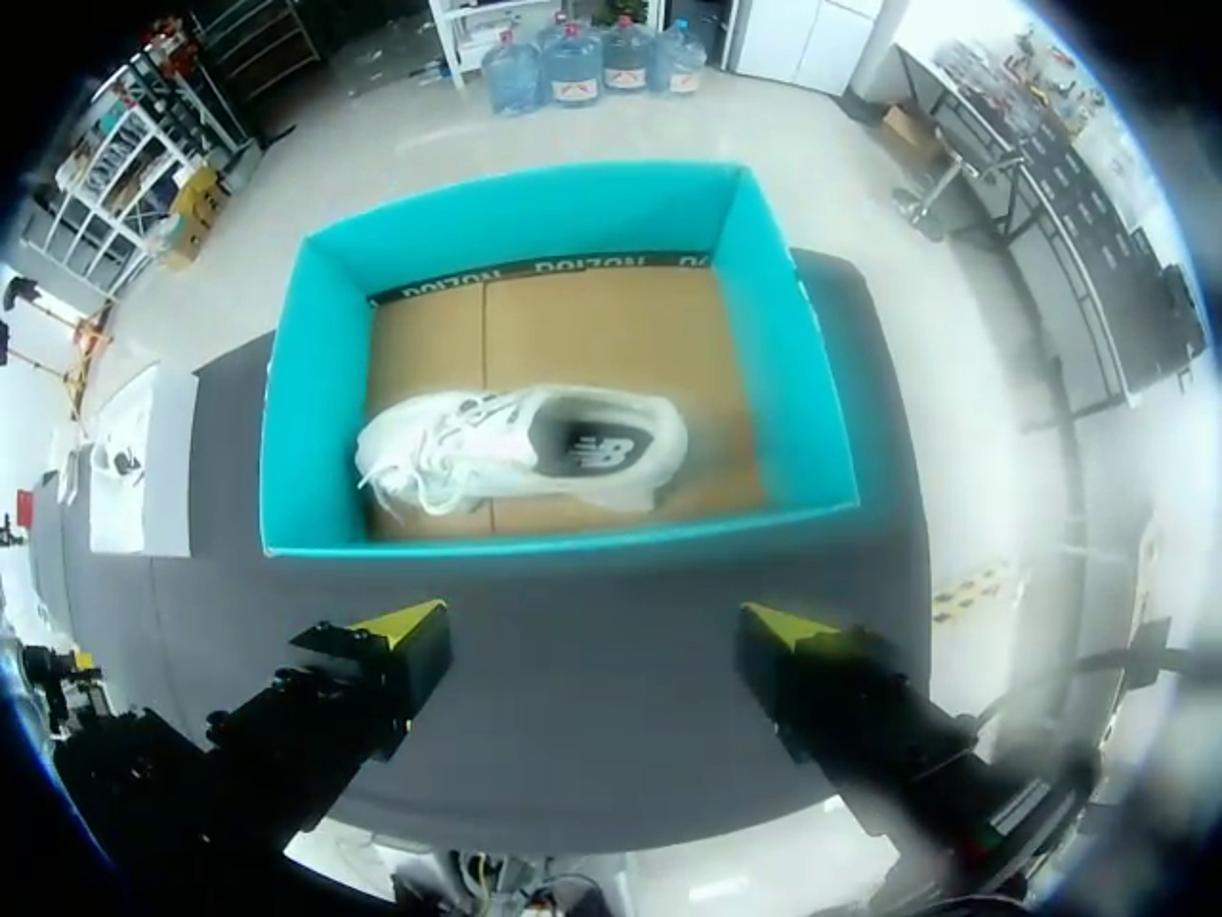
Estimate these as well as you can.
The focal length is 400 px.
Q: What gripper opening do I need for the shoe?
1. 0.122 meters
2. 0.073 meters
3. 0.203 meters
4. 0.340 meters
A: 2
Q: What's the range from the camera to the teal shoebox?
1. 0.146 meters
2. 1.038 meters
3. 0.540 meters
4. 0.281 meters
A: 4
